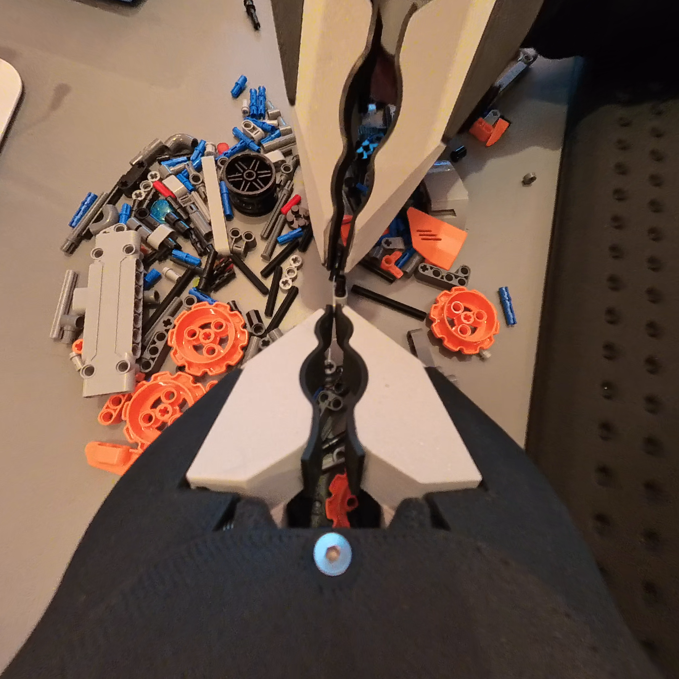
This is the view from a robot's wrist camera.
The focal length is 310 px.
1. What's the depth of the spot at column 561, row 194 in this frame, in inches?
8.4 in.
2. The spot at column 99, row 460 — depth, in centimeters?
14.3 cm.
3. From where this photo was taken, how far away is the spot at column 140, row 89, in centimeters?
21.1 cm.
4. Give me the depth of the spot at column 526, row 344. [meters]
0.187 m.
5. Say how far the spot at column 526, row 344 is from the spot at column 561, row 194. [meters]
0.112 m.
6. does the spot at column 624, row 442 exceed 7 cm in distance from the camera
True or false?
True.
